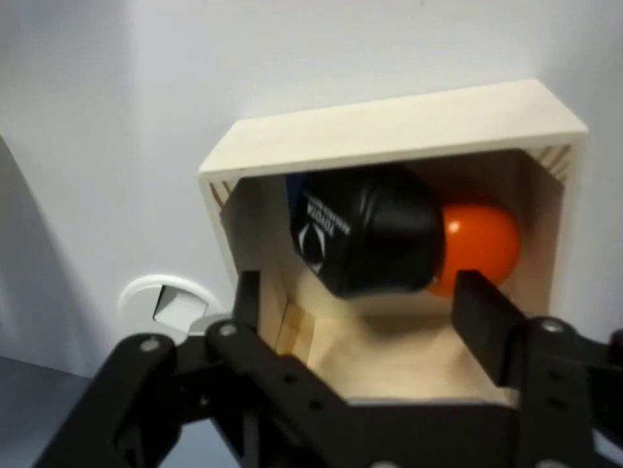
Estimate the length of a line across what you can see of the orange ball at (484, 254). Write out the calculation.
Physical span ≈ 2.9 cm
Edge pixels: (445, 247), (516, 260)
Span in pixels = √((516 − 445)² + (260 − 247)²) = 72 px
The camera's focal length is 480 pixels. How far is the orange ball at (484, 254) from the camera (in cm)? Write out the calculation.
Distance from the camera = focal length × physical span / span in pixels = 480 × 2.9 / 72 = 19.3 cm
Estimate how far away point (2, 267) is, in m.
0.332
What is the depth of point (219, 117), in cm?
23.6
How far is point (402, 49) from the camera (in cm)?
20.2
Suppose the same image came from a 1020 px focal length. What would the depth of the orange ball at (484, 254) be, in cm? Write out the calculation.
Distance from the camera = focal length × physical span / span in pixels = 1020 × 2.9 / 72 = 41.1 cm
